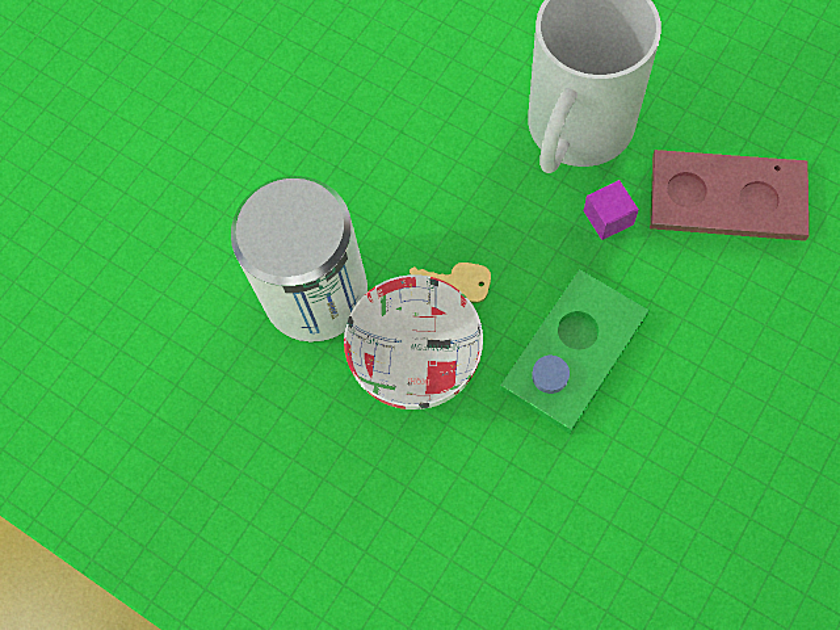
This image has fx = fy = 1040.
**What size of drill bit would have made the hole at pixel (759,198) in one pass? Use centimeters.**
2.7 cm

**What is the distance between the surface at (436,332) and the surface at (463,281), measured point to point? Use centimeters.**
4.3 cm

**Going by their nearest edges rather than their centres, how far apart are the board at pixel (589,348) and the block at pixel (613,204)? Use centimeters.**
3.2 cm

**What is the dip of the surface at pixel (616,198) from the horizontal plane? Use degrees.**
0°

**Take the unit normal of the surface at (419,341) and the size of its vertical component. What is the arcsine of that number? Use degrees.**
90°

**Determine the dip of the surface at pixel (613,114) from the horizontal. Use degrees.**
90°

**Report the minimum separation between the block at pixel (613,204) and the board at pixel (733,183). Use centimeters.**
1.1 cm

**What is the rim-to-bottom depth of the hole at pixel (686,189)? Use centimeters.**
0.5 cm

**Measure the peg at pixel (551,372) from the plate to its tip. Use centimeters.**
0.8 cm

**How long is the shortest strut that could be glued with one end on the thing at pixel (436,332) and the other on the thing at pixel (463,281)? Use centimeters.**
1.9 cm

